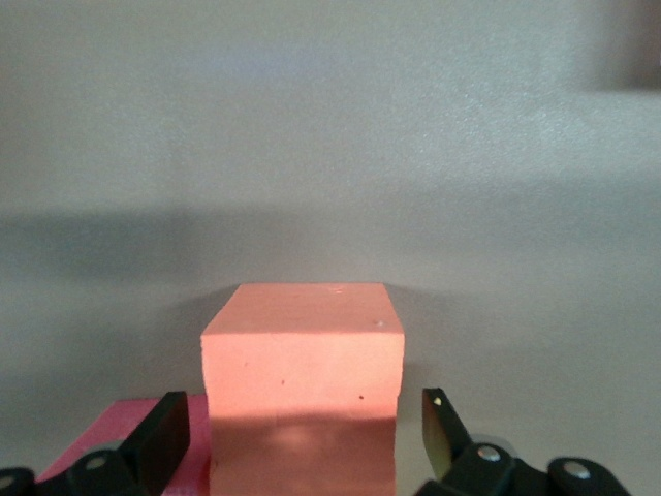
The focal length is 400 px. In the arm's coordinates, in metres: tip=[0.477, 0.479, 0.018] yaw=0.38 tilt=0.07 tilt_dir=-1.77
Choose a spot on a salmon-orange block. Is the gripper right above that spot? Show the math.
Salmon-orange block: pixel (302, 403)
Going straight down, the gripper lands at: (306, 395)
Gap right in the picture ≈ 0.003 m
Gap up in the picture ≈ 0.019 m
Picture right, in the arm's axes = (cos(yaw), sin(yaw)) = (cos(0.38), sin(0.38)) = (0.929, 0.371)
Picture up, in the arm's axes = (-sin(yaw), cos(yaw)) = (-0.371, 0.929)
Move = gap right * picture right + gap up * picture up = 0.003 * (0.929, 0.371) + 0.019 * (-0.371, 0.929) = (-0.004, 0.019) m
New position = tip + move = (0.477, 0.479) + (-0.004, 0.019) = (0.473, 0.498) m
Distance to move = sqrt((-0.004)^2 + 0.019^2) = 0.019 m
Lined up (within 0.02 m)? 0.019 < 0.02, so yes
